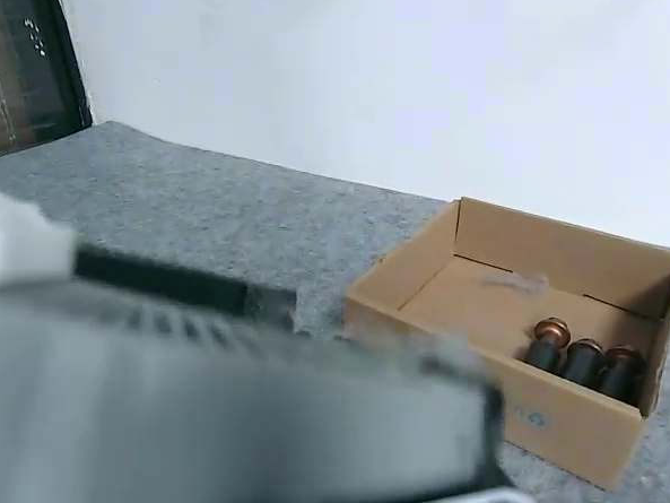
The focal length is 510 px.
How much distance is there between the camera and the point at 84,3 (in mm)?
597

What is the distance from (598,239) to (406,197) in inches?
7.74

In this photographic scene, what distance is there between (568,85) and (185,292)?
36.8 centimetres

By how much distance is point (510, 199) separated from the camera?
0.454 meters

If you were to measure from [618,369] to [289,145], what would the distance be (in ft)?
1.248

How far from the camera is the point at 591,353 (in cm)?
26.8

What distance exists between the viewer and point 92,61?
63.4 centimetres

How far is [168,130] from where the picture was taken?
0.618 m

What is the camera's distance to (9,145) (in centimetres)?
64.9

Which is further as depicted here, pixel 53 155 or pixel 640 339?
pixel 53 155

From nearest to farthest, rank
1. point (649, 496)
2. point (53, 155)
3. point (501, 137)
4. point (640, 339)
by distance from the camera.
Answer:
point (649, 496)
point (640, 339)
point (501, 137)
point (53, 155)

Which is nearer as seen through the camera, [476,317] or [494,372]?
[494,372]

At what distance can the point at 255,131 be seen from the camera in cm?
55.0

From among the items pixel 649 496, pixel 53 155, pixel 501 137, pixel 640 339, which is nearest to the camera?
pixel 649 496

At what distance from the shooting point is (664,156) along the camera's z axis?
378 millimetres

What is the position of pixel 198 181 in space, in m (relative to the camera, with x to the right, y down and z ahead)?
(-0.139, -0.072, 0.526)

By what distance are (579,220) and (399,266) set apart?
0.214 m

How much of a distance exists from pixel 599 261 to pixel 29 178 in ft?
1.747

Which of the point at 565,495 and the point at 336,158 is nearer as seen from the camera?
the point at 565,495

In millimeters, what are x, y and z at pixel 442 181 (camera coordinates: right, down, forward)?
(101, -66, 474)

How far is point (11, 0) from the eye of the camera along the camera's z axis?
23.58 inches

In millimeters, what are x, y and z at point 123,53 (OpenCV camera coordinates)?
(-244, -228, 600)

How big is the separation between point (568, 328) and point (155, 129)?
0.520 meters
